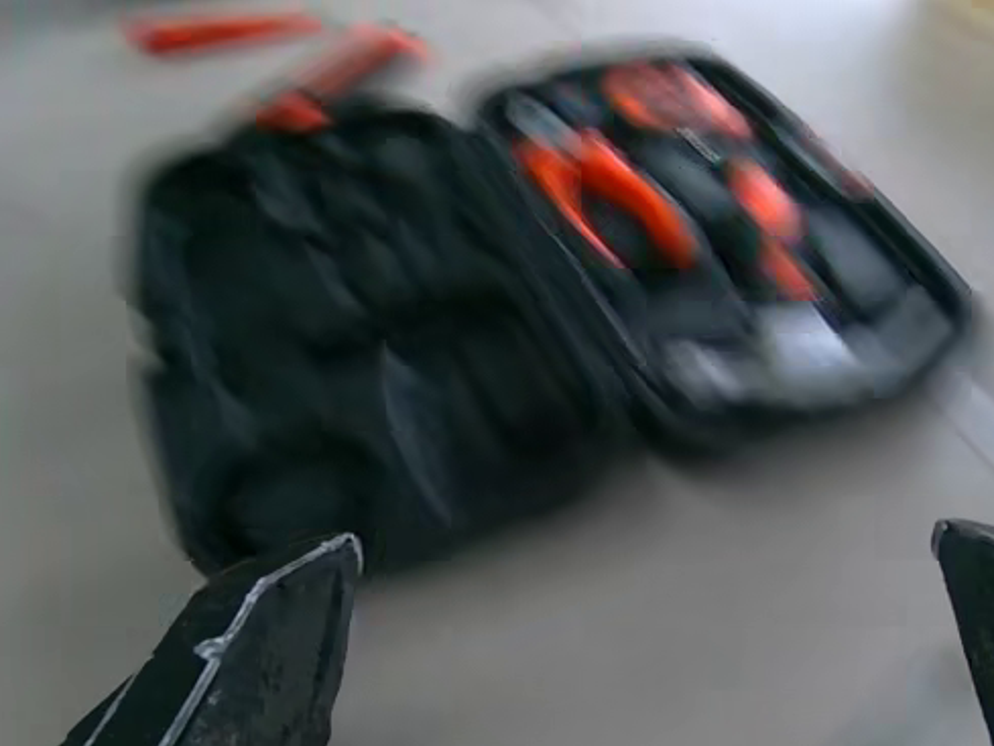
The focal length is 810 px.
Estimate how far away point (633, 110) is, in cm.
35.4
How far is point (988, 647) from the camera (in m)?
0.089
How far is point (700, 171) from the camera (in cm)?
32.2
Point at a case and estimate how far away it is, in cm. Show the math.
Position in the image: (539, 281)
Endpoints: (142, 391), (832, 154)
Size in pixels = sqrt((832 - 142)**2 + (391 - 154)**2) = 730 px
Real size ~ 27.9 cm
Depth = focal length * real size / size in pixels = 810 * 27.9 / 730 = 31.0 cm
